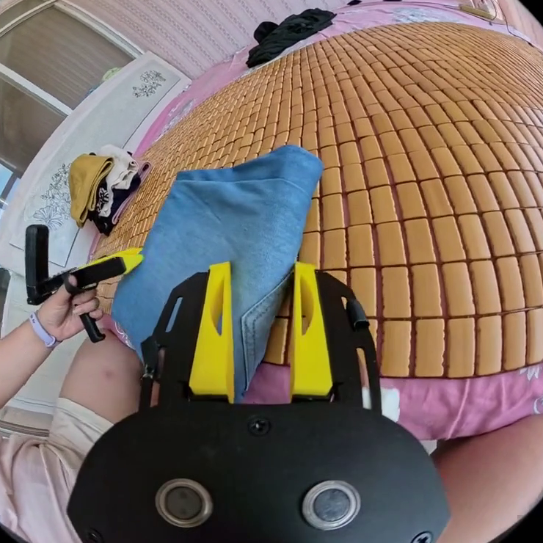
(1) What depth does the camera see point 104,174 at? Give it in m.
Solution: 0.512 meters
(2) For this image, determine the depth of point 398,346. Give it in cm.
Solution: 12.4 centimeters
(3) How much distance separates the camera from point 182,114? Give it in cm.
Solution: 77.5 centimeters
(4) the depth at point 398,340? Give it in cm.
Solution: 12.5 centimeters
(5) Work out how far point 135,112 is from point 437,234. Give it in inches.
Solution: 64.6 inches
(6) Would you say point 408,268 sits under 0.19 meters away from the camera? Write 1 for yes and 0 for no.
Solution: 1
